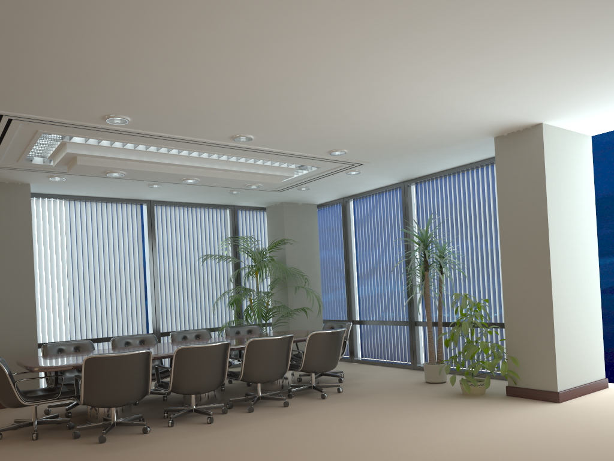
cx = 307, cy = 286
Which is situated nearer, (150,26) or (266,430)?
(150,26)

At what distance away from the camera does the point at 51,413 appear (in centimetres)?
654

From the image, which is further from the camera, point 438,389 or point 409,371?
point 409,371

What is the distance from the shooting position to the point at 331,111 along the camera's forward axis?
5031 mm

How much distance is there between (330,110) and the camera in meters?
5.01

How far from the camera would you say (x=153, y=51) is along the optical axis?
3.64 meters

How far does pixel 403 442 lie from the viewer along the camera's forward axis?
455cm

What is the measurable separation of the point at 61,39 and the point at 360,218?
22.1ft

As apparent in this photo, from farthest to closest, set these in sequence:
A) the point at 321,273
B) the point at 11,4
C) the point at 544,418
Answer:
the point at 321,273 → the point at 544,418 → the point at 11,4

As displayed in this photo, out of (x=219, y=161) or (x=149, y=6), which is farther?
(x=219, y=161)

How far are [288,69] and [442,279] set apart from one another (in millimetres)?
3633

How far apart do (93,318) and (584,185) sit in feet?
23.9

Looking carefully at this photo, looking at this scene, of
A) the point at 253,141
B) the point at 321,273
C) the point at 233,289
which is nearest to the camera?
the point at 253,141

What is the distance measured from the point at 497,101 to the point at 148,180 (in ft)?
15.7

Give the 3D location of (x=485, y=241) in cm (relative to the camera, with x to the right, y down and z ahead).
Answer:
(254, -65, 754)

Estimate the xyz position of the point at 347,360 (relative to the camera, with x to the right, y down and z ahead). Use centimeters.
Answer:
(75, 137, 983)

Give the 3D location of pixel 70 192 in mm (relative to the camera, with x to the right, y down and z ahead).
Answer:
(-3622, -1435, 8095)

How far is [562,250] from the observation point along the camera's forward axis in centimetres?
590

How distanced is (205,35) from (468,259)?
5.44m

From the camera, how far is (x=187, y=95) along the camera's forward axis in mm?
4456

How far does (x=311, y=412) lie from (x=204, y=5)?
13.7 feet

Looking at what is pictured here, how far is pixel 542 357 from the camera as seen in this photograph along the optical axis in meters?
5.85

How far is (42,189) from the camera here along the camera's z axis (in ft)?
25.4
